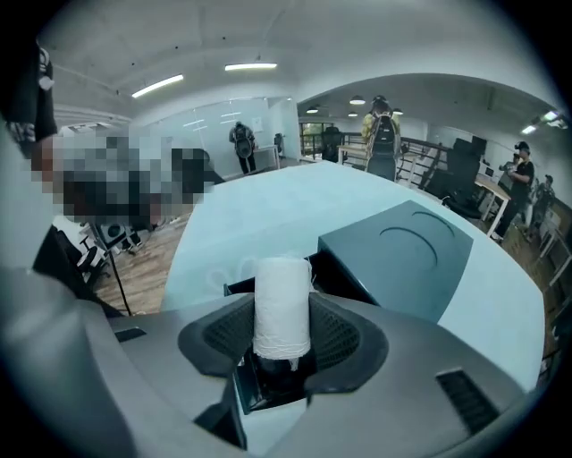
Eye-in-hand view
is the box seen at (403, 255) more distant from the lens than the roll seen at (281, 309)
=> yep
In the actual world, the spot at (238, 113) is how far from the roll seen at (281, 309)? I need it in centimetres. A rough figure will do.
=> 503 centimeters
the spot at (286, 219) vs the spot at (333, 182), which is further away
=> the spot at (333, 182)
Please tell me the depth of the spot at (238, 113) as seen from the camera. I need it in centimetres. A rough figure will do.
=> 333 centimeters
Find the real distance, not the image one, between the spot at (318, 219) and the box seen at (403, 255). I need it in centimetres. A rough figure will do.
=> 21 centimeters
